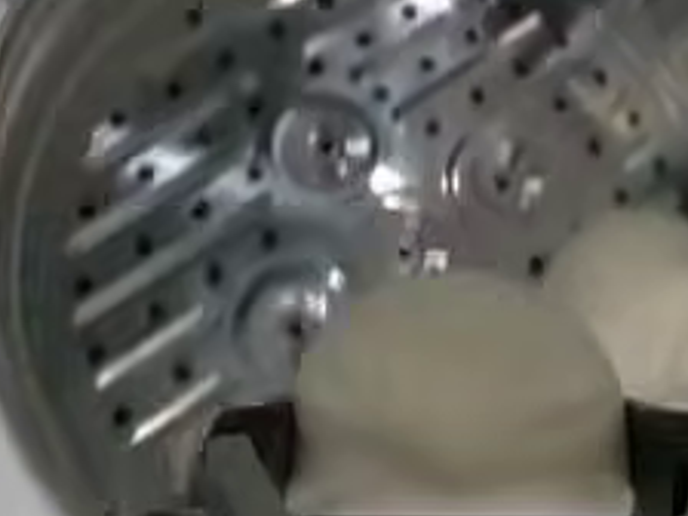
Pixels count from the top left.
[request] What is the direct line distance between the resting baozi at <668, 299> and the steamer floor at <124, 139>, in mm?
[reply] Close to 206 mm.
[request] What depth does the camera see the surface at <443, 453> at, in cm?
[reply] The depth is 22.8 cm.
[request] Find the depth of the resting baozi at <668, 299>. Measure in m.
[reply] 0.348 m or so.
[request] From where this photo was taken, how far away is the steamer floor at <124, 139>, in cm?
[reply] Maybe 37.9 cm.
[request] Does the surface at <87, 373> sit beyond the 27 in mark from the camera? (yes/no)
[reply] No.
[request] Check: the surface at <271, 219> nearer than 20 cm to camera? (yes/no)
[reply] No.
